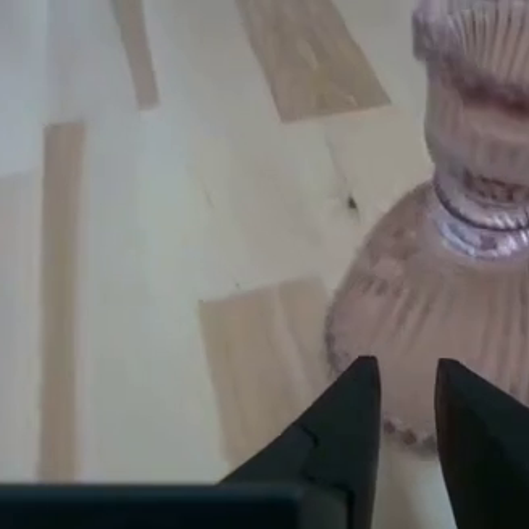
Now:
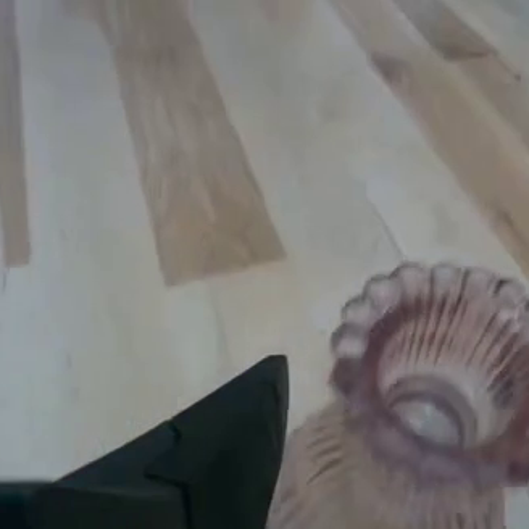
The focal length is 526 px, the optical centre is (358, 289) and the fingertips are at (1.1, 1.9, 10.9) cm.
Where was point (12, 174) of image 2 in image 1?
[135, 31]
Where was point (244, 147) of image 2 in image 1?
[343, 17]
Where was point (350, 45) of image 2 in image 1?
out of view
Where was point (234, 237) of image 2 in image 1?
[341, 87]
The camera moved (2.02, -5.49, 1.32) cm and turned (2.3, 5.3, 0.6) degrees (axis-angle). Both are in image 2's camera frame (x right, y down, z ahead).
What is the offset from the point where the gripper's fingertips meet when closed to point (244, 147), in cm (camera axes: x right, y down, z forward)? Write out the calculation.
Same point in image 1: (343, 17)
Lens distortion: small
With the camera's turn undone = (343, 17) rotated by (-2.3, -5.3, -0.6) degrees = (292, 42)
Shift in y = 42 - 147 = -105 px
Pixels from centre = 42 - 289 = -247 px
Depth = (focal length * move down - pixels from centre * move ahead) / shift = (526 * (-5.49) - (-247) * 1.32) / (-105) = (-2887.74 - (-326.04)) / (-105) = -2561.7 / (-105) = 24.4 cm
Right of the camera = (x - centre x) * depth / focal length = (244 - 358) * 24.4 / 526 = -5.3 cm
Down from the camera = (y - centre y) * depth / focal length = (147 - 289) * 24.4 / 526 = -6.6 cm
From the fingertips = (right, down, depth) - fingertips = (-5.3, -6.6, 24.4) - (1.1, 1.9, 10.9) = (-6.4, -8.5, 13.5) cm
Between the fingers? no
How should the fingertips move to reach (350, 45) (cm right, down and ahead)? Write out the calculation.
Same point in image 1: out of view, so can't triangulate
Depth ~ 29.9 cm
Right of the camera = (x - centre x) * depth / focal length = (350 - 358) * 29.9 / 526 = -0.5 cm
Down from the camera = (y - centre y) * depth / focal length = (45 - 289) * 29.9 / 526 = -13.9 cm
From the fingertips = (right, down, depth) - fingertips = (-0.5, -13.9, 29.9) - (1.1, 1.9, 10.9) = (-1.6, -15.8, 19.0) cm
Between the fingers? no
